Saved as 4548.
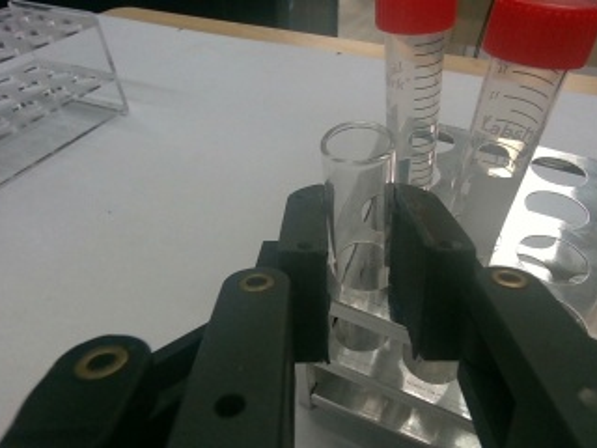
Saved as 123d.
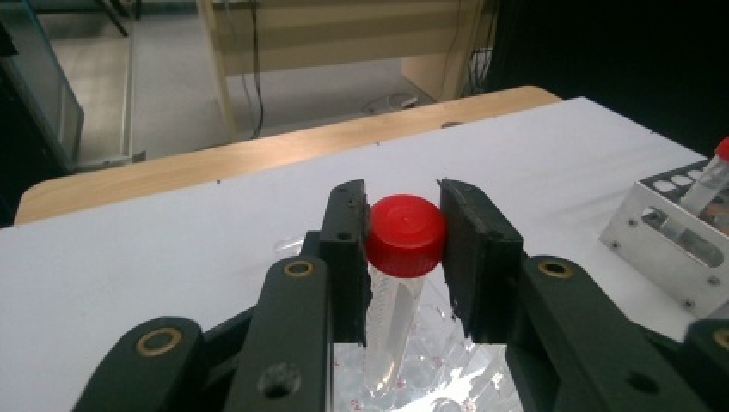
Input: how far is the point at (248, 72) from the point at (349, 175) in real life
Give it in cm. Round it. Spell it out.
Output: One hundred twenty-three centimetres.
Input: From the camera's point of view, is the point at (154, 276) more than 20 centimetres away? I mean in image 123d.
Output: Yes.
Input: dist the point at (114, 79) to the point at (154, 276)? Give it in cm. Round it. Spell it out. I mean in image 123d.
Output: Two hundred thirty-nine centimetres.
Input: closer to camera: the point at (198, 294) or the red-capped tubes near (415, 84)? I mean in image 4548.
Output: The red-capped tubes near (415, 84).
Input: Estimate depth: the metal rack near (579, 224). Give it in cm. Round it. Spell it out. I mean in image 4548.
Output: Eleven centimetres.
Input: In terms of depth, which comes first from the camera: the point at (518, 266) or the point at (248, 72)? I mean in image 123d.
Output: The point at (518, 266).
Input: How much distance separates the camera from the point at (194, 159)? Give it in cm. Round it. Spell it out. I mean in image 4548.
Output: Twenty-eight centimetres.
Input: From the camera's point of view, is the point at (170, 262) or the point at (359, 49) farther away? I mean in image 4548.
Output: The point at (359, 49).
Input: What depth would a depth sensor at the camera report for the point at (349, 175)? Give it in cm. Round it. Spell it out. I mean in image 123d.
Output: Forty-three centimetres.
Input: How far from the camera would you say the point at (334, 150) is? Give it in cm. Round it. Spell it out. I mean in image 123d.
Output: Fifty centimetres.
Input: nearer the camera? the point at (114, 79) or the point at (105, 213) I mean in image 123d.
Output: The point at (105, 213).
